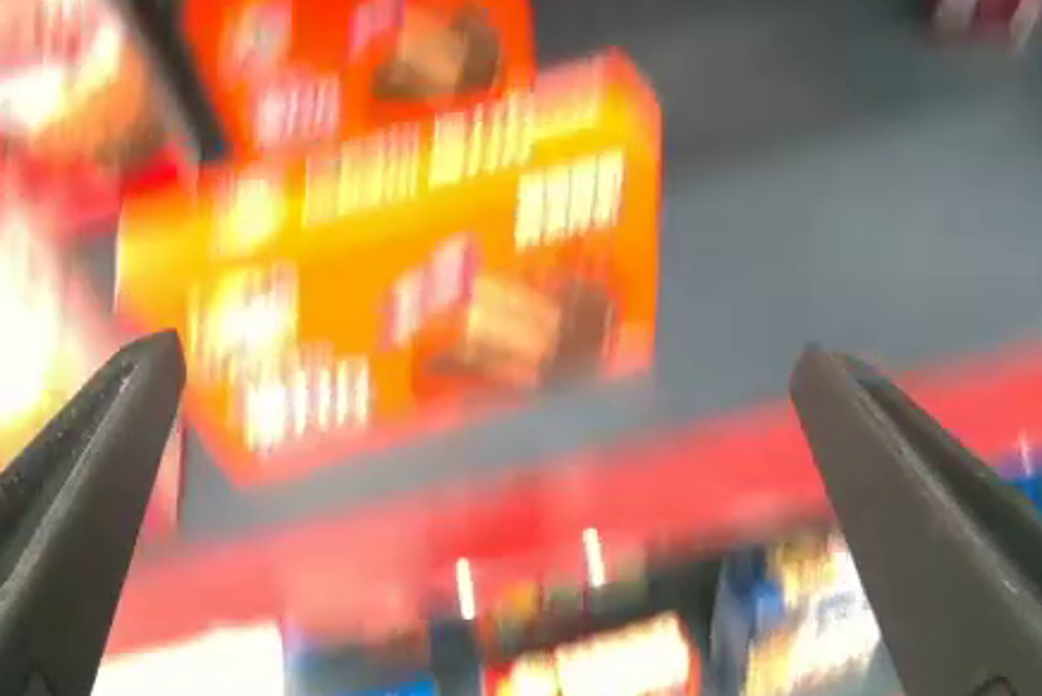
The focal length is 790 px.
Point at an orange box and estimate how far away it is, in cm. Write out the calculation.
Location: (338, 53)
Edges: (197, 63), (534, 63)
Size in the image = 534 - 197 = 337 px
Real size ≈ 15.6 cm
Distance from the camera = focal length × real size / size in the image = 790 × 15.6 / 337 = 36.6 cm
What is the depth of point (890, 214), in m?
0.283
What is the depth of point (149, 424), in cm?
11.6
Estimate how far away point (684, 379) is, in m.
0.250
